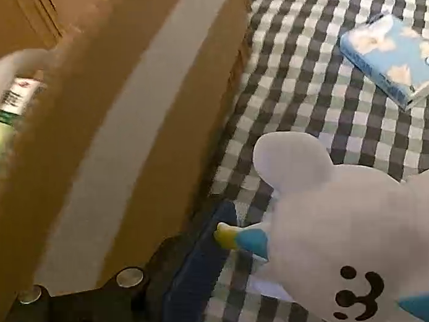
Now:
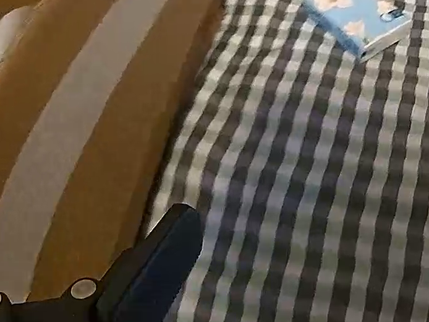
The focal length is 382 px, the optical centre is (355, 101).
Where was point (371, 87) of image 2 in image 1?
[419, 139]
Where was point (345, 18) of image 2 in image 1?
[387, 63]
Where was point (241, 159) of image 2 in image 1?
hidden
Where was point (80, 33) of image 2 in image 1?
[104, 99]
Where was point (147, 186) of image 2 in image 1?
hidden
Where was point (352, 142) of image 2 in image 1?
hidden
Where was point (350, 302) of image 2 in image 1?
out of view
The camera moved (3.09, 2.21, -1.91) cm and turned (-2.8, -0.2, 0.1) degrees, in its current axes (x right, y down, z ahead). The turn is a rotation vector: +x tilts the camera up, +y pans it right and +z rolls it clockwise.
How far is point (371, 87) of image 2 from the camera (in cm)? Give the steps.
Same point in image 1: (419, 139)
Lens distortion: small
Corrected for the turn = (419, 139) rotated by (2.8, 0.2, -0.1) degrees = (420, 120)
Disparity in x = 420 - 371 = 49 px
Pixels from centre = 420 - 355 = 65 px
Depth = (focal length × move right - pixels from centre × move ahead) / disparity = (382 × 3.09 - 65 × (-1.91)) / 49 = (1180.38 - (-124.15)) / 49 = 1304.53 / 49 = 26.6 cm
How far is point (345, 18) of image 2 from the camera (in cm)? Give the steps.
Same point in image 1: (387, 63)
Lens distortion: small
Corrected for the turn = (387, 63) rotated by (2.8, 0.2, -0.1) degrees = (388, 44)
Disparity in x = 388 - 345 = 43 px
Pixels from centre = 388 - 355 = 33 px
Depth = (focal length × move right - pixels from centre × move ahead) / disparity = (382 × 3.09 - 33 × (-1.91)) / 43 = (1180.38 - (-63.03)) / 43 = 1243.41 / 43 = 28.9 cm
